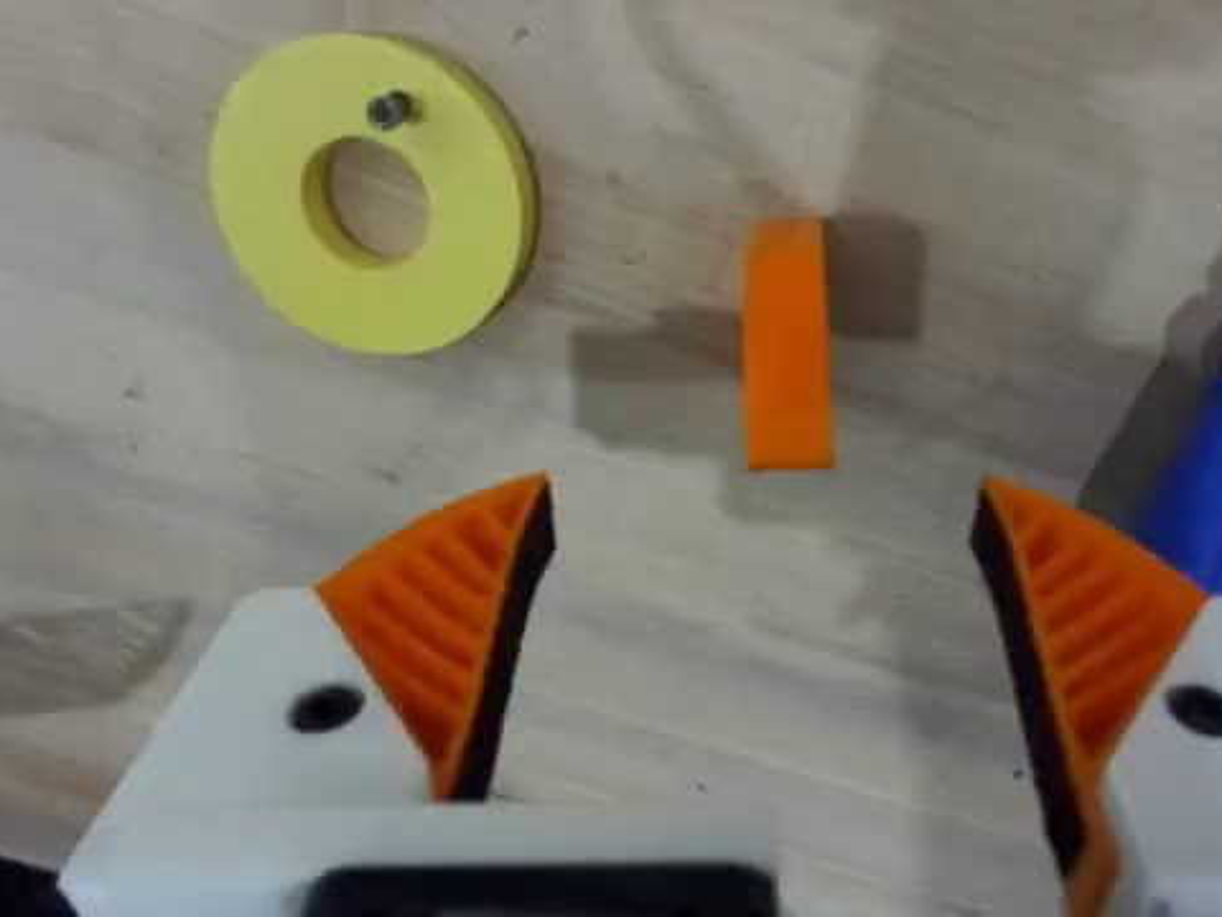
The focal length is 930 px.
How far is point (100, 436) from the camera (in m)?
0.316
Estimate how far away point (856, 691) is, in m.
0.342
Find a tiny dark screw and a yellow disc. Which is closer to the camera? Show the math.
Tiny dark screw: pixel (390, 110), depth: about 24.1 cm
Yellow disc: pixel (380, 304), depth: about 27.5 cm
Depths: 24.1 < 27.5
Closer: tiny dark screw
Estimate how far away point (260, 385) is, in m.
0.305
